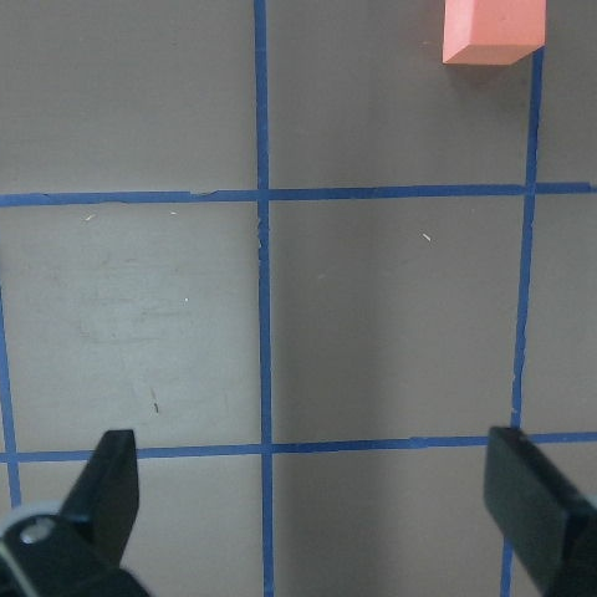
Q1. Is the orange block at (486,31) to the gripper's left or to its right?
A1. Easy: right.

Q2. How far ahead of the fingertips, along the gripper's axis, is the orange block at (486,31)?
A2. 0.328 metres or so.

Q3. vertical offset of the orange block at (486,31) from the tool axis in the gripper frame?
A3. Move the gripper 0.177 metres up.

